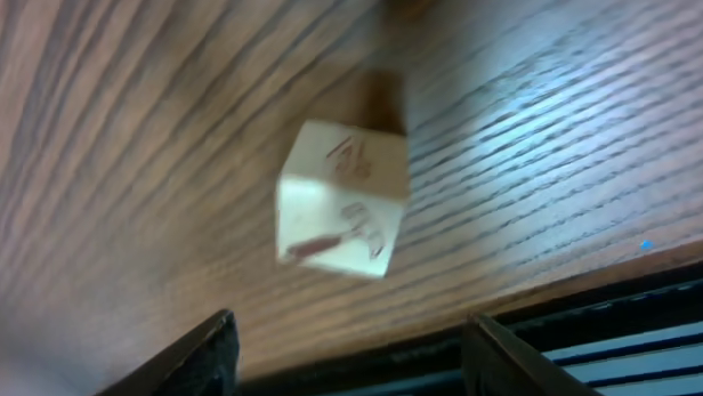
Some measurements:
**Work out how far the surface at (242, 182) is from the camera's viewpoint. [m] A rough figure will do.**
0.13 m

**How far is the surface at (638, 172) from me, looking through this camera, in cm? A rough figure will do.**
11 cm

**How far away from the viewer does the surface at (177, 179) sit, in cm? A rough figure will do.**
13 cm

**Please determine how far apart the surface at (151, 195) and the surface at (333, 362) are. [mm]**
125 mm

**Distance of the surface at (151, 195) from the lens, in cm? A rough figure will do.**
14 cm

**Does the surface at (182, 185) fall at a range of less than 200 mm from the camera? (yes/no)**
yes

